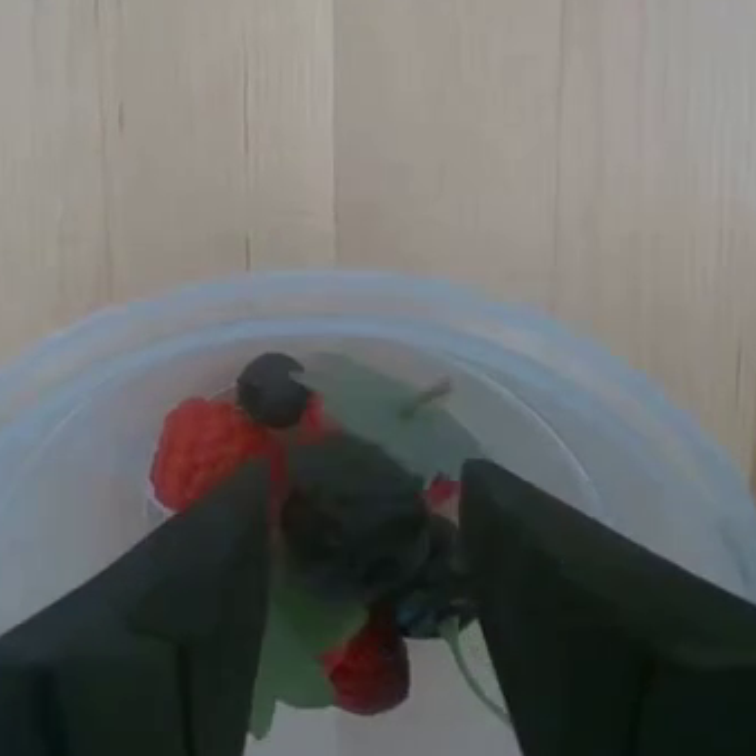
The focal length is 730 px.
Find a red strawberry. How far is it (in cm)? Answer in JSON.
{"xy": [209, 439], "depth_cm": 13.1}
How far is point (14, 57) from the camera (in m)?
0.142
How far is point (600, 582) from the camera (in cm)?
6.9
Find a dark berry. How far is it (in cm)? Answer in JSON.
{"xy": [273, 397], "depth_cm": 13.2}
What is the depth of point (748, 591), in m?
0.163
